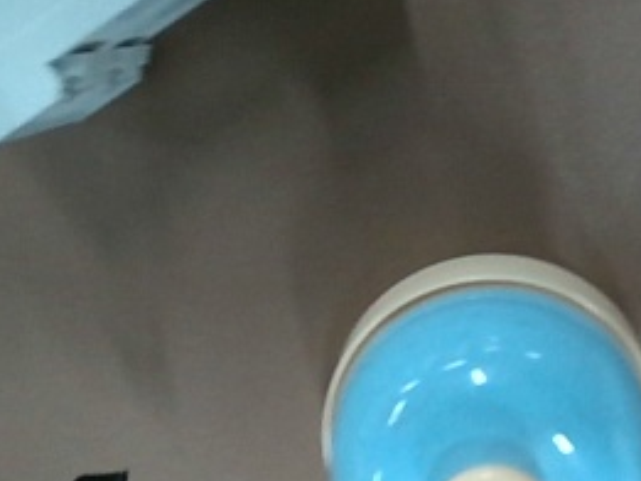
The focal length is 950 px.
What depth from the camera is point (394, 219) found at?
0.184 metres

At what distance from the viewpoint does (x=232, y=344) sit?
0.642ft

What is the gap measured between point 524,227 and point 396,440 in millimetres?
47

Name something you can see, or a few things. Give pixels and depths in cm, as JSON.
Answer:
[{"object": "blue bell", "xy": [492, 469], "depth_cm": 15.1}]

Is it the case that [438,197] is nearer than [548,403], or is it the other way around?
[548,403]

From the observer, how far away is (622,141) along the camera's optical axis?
0.563 feet

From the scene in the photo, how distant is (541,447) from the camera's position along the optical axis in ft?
0.502

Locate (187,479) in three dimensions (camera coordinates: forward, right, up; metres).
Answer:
(0.204, -0.026, -0.048)

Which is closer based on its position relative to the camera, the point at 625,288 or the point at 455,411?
the point at 455,411

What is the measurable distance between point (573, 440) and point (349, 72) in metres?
0.077

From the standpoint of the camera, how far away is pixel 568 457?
0.503ft

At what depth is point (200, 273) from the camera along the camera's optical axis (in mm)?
193

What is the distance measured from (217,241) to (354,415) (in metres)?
0.046

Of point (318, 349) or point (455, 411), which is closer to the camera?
point (455, 411)

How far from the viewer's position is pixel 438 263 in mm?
184

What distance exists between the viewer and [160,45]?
183 mm

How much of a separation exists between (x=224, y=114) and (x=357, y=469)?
0.070 m

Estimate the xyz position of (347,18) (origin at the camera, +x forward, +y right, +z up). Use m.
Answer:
(0.175, 0.005, 0.041)
